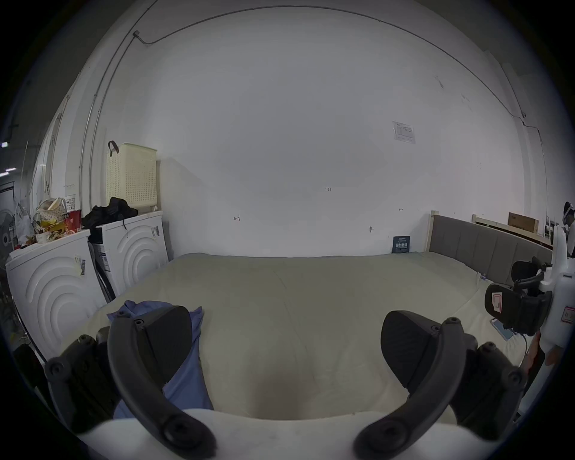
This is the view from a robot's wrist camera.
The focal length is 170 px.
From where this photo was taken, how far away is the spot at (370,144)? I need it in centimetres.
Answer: 104.4 centimeters.
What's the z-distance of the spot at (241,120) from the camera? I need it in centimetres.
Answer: 102.8 centimeters.
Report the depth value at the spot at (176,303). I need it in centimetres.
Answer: 56.1 centimeters.
